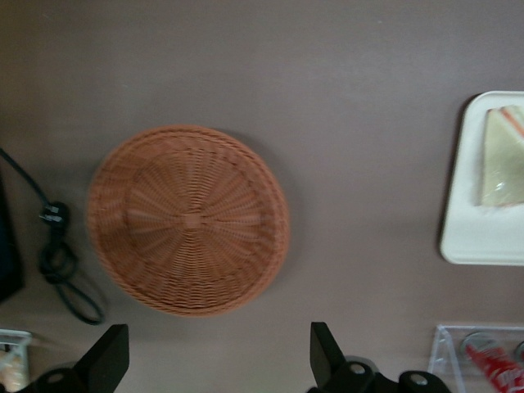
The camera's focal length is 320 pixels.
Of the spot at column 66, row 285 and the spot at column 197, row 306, the spot at column 66, row 285 is lower.
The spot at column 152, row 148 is 3.6 centimeters above the table.
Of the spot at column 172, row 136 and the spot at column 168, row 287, the spot at column 168, row 287 is lower.
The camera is 48.6 centimeters above the table.
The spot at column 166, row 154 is 1.8 centimeters above the table.
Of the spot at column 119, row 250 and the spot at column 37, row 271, the spot at column 37, row 271 is lower.
